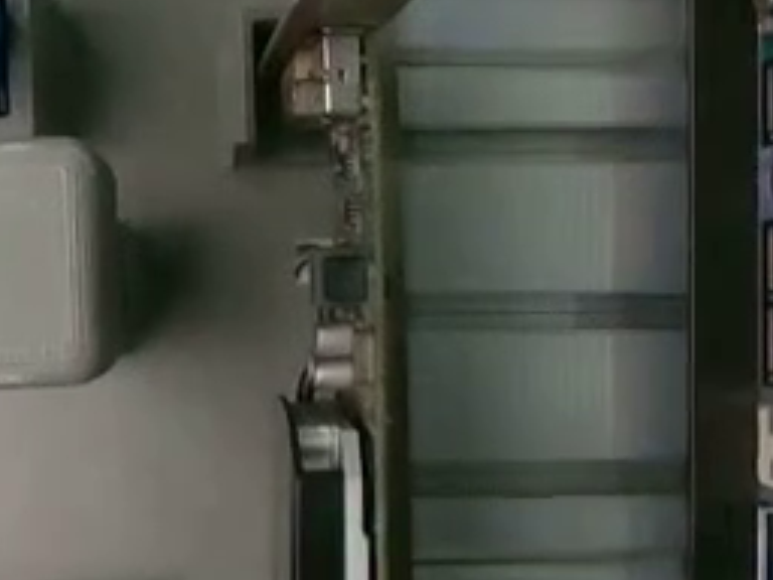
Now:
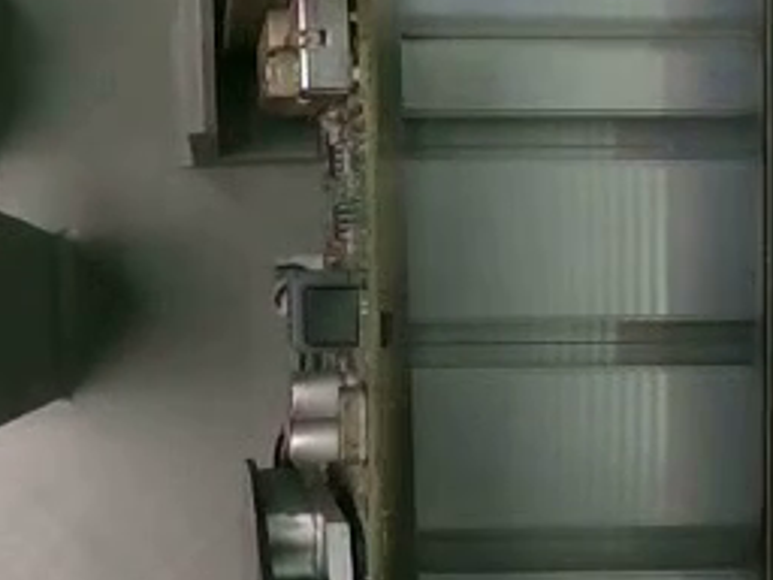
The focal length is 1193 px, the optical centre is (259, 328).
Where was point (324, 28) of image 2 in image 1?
[342, 68]
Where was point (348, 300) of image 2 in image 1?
[358, 267]
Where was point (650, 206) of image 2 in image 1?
[600, 200]
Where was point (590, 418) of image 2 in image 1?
[551, 372]
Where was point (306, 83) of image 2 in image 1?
[328, 108]
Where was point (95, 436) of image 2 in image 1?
[149, 386]
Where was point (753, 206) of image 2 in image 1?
[683, 200]
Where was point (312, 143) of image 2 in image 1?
[324, 150]
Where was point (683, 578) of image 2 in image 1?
[626, 501]
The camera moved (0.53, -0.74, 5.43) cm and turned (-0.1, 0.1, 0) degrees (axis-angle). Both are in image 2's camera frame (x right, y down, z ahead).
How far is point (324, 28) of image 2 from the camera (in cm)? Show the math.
In image 1: (342, 68)
Lens distortion: small
Without the rotation = (342, 68) rotated by (0.1, -0.1, 0) degrees = (340, 66)
Parallax in y = 66 − 28 = 38 px
Pixels from centre = 66 − 328 = -262 px
Depth = (focal length × move down − pixels from centre × move ahead) / parallax = (1193 × (-0.74) − (-262) × 5.43) / 38 = (-882.82 − (-1422.66)) / 38 = 539.84 / 38 = 14.2 cm
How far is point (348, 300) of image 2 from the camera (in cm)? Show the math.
In image 1: (358, 267)
Lens distortion: small
Without the rotation = (358, 267) rotated by (0.1, -0.1, 0) degrees = (356, 265)
Parallax in y = 265 − 300 = -35 px
Pixels from centre = 265 − 328 = -63 px
Depth = (focal length × move down − pixels from centre × move ahead) / parallax = (1193 × (-0.74) − (-63) × 5.43) / (-35) = (-882.82 − (-342.09)) / (-35) = -540.73 / (-35) = 15.4 cm
